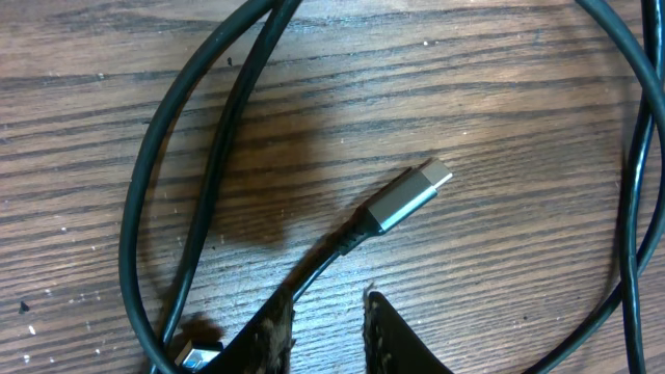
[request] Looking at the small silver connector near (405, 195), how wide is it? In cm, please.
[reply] 1.2 centimetres
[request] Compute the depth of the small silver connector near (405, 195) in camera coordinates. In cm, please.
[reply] 10.6 centimetres
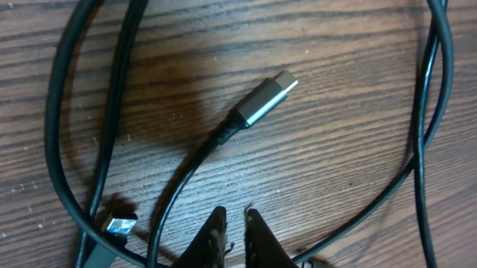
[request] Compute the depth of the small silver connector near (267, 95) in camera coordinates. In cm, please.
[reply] 10.2 centimetres
